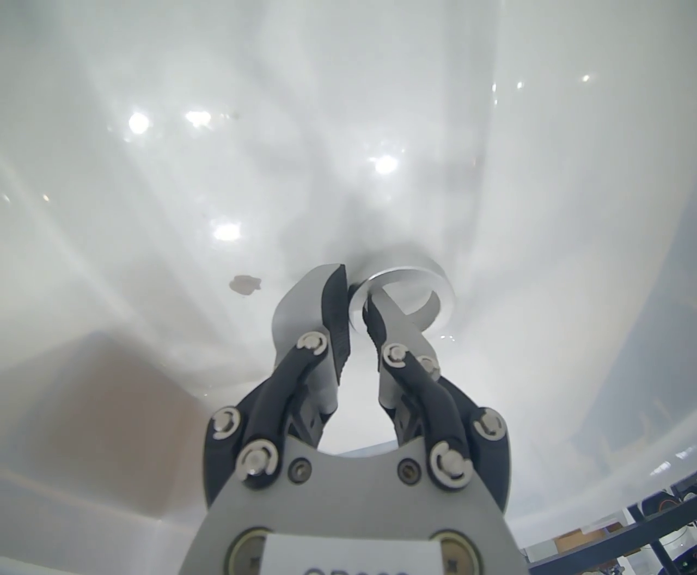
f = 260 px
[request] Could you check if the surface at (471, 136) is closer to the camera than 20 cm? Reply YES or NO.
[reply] YES
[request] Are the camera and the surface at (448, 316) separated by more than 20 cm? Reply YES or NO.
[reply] NO
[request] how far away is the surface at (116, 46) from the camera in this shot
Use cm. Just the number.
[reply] 6.7
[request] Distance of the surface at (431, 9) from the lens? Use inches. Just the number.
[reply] 2.9
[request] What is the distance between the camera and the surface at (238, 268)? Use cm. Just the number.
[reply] 11.6
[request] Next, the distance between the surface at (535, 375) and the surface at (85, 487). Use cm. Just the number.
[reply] 27.9
